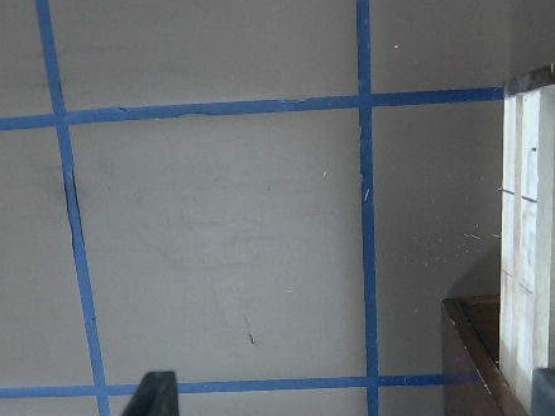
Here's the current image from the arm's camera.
The actual distance between the surface at column 89, row 261 and the surface at column 374, row 36 is close to 29.3 cm.
The actual distance between the surface at column 390, row 372 and the surface at column 51, row 258 is close to 30.1 cm.
distance from the surface at column 540, row 104 to the surface at column 434, row 189 is roughly 18.0 cm
